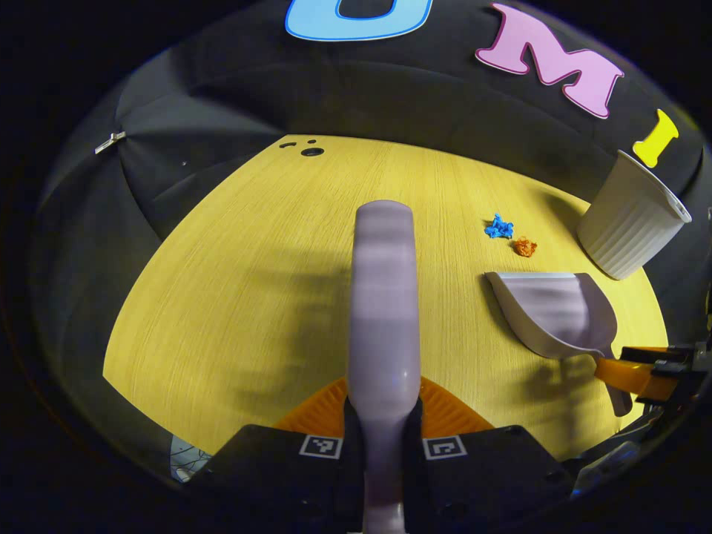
true distance pixel (421, 134) to the worktop at (239, 297) (metres): 0.560
larger camera distance the worktop at (239, 297) or pixel (421, 134): pixel (421, 134)
pixel (524, 145) observed depth (metres): 0.406
viewer distance to the broom at (384, 297) (metres): 0.112
depth of pixel (430, 187) (metres): 0.418
pixel (482, 409) camera distance (metres): 0.172
pixel (327, 182) depth value (metres): 0.419
